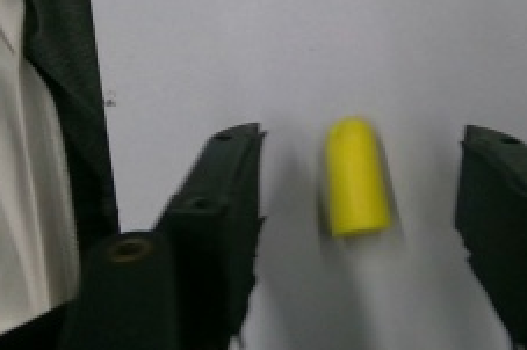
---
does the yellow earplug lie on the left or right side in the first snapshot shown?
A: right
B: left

A

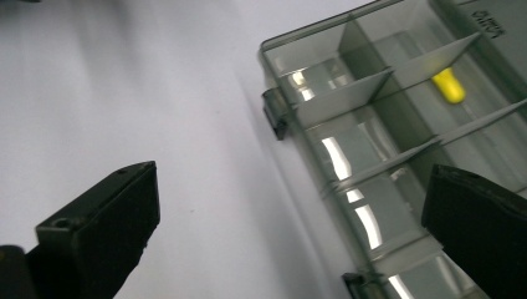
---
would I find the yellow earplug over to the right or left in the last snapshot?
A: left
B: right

B

